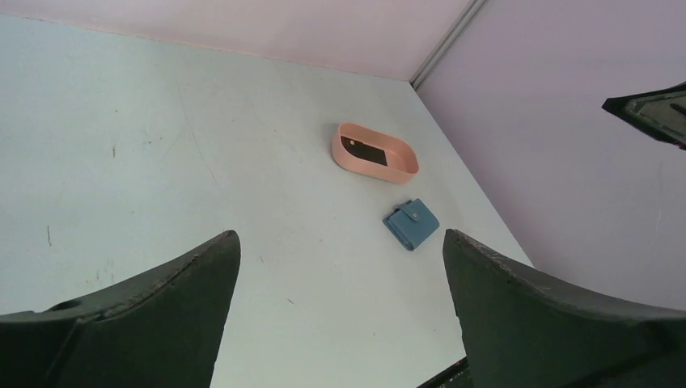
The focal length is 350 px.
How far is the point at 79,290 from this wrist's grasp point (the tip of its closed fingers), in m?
0.364

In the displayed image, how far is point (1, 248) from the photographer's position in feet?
1.166

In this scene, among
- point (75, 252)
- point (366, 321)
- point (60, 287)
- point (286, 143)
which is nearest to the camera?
point (60, 287)

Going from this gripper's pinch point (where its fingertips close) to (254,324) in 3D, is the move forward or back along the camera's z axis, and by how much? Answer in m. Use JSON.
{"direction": "forward", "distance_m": 0.283}

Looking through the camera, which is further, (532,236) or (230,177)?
(532,236)

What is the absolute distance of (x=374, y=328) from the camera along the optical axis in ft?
1.671

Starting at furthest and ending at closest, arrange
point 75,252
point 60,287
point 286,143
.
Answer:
point 286,143, point 75,252, point 60,287

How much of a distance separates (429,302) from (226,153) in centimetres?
42.0

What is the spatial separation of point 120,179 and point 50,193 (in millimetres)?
73

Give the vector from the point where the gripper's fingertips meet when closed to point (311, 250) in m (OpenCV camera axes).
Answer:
(-0.049, 0.066, 0.386)

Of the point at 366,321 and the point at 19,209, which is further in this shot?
the point at 366,321

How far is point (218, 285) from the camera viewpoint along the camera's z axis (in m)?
0.121

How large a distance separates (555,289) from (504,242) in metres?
0.789

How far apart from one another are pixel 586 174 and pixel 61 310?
3.004ft

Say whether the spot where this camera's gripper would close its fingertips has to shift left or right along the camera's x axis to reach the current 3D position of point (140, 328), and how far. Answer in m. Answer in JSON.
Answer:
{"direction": "left", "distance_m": 0.043}

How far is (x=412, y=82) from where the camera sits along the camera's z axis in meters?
1.089

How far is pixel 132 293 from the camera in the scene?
80mm

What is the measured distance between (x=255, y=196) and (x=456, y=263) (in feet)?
1.481

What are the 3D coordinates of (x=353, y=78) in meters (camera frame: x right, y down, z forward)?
(0.024, -0.306, 0.905)

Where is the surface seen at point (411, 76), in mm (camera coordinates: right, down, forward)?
(205, -367, 1068)

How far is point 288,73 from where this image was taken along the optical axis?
77.7cm

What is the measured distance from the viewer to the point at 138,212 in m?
0.442

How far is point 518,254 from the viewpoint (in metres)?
0.804

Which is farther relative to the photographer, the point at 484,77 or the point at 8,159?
the point at 484,77

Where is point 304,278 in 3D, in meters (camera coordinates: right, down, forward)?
(-0.058, 0.120, 0.501)

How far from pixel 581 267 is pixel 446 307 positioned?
16.23 inches

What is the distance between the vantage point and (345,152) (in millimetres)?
655
